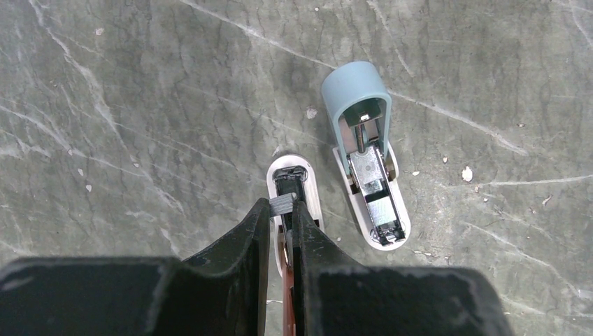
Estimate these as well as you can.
Please tell me the depth of the spot at (304, 42) as seen from the camera. (Unit: centimetres) Tell me briefly.
Around 16.6 centimetres.

Estimate the distance between the camera and the spot at (460, 113). (Unit: centimetres) Tell me briefly.
Estimated at 16.5 centimetres.

How far off is the spot at (282, 47) from whoever took this picture (centimetres)? Tell me briefly.
Around 16.7 centimetres.

What distance separates the spot at (17, 178) from the camera (centimetres)? Tell me briefly.
Looks like 19.0 centimetres.

Find the distance between the spot at (16, 56) and the camera. (Unit: centimetres) Tell me briefly.
That's 17.8 centimetres.

So is the spot at (349, 138) further from the camera than 30 centimetres, would you say? Answer yes or no.
No.

For this image, determine the depth of the spot at (256, 104). (Unit: centimetres) Tell me briefly.
It's about 17.3 centimetres away.

Compute the norm of the vector from the spot at (282, 47) to the spot at (349, 138). (Unit: centimetres) Tell me briefly.
Roughly 6.9 centimetres in a straight line.

